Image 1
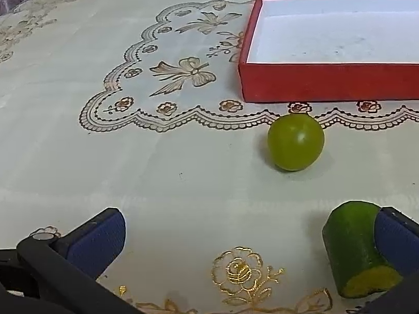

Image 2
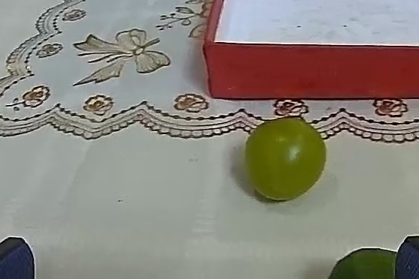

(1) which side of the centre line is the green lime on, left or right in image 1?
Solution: Right
